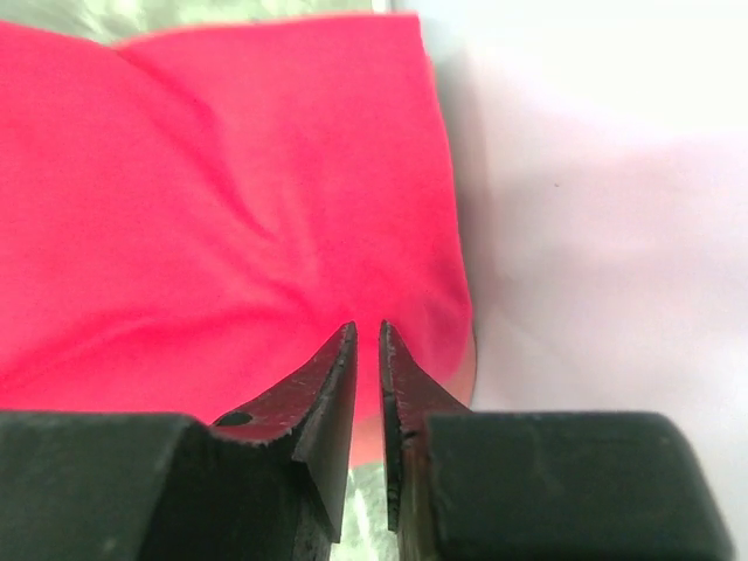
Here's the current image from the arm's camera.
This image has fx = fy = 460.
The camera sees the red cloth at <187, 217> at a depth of 181 mm.
